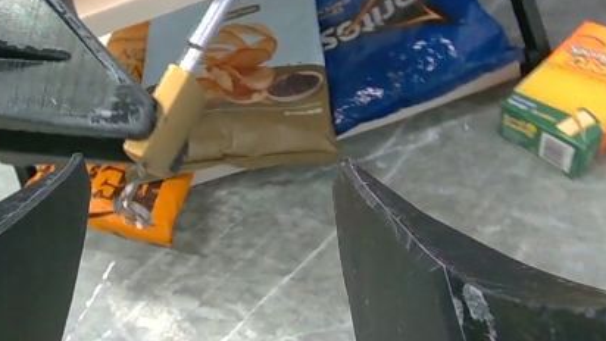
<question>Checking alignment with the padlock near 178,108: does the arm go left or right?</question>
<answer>I'd say left.</answer>
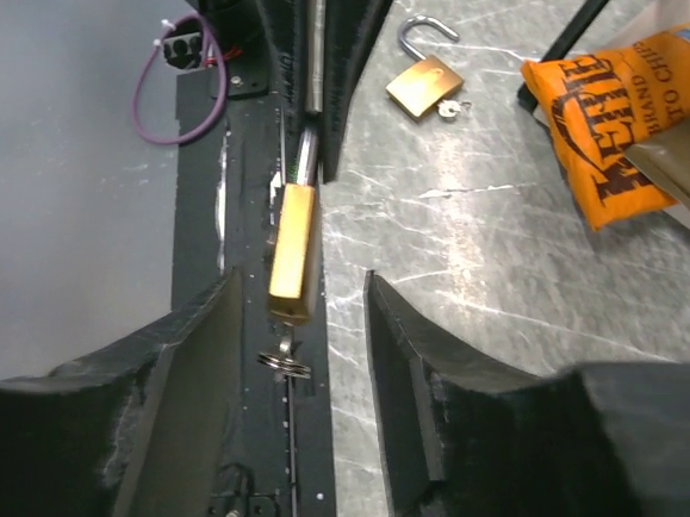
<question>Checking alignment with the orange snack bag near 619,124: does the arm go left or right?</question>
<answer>I'd say right.</answer>
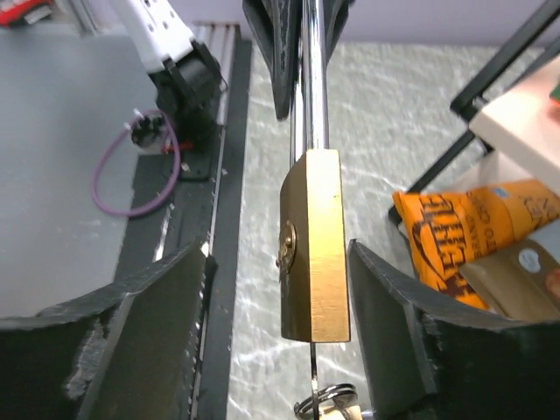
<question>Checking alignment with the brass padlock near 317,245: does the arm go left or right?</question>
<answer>I'd say right.</answer>
